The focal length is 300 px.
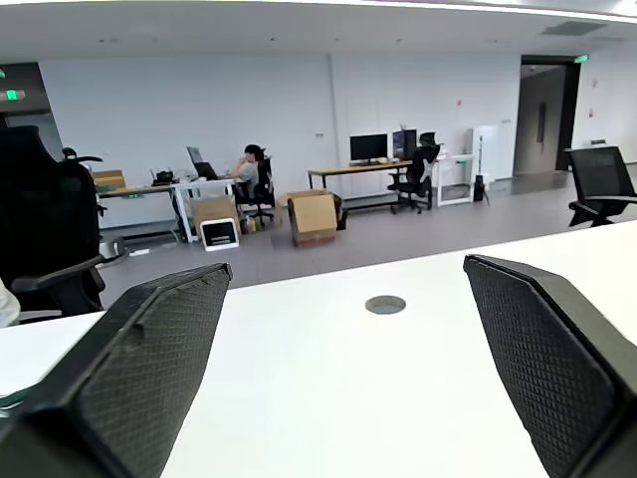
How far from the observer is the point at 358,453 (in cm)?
21.2

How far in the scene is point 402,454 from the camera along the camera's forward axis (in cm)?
21.5

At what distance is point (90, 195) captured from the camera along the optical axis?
37.46 inches

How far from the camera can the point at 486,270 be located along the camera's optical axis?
0.09 meters

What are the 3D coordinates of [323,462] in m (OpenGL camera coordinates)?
(-0.003, -0.142, -0.207)

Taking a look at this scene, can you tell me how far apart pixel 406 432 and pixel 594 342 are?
20.8 centimetres

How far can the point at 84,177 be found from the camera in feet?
3.08

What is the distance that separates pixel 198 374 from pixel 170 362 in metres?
0.02

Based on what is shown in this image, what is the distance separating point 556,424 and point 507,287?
0.03 meters

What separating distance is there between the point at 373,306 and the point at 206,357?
1.106ft

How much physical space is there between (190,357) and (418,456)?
0.671 ft

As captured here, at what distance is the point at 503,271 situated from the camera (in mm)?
77

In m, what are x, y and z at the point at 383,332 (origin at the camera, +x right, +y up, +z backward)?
(0.064, -0.089, -0.352)

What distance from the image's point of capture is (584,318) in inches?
2.27

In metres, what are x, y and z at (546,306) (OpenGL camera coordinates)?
(0.045, -0.010, -0.062)

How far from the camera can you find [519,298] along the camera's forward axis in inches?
2.77

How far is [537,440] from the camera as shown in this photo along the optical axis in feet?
0.21

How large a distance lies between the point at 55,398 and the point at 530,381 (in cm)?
8.8
